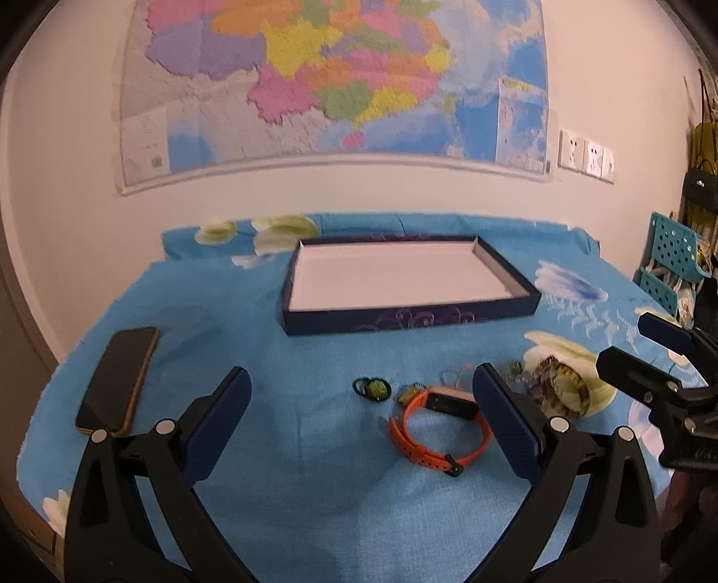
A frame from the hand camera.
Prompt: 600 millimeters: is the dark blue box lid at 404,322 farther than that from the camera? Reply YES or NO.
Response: NO

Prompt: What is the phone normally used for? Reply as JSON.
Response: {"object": "phone", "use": "making calls, messaging and browsing the internet"}

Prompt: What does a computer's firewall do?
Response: It monitors network traffic and blocks connections that aren't allowed by its rules.

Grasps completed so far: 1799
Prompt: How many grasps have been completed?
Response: 1799 grasps

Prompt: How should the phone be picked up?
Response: Grip it gently by its long edges so the screen isn't pressed or scratched.

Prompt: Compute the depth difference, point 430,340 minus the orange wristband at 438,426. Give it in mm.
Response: 84 millimeters

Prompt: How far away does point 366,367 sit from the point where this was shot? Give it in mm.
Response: 237 millimeters

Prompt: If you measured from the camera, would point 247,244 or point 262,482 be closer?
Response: Point 262,482

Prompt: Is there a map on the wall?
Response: Yes, there is.

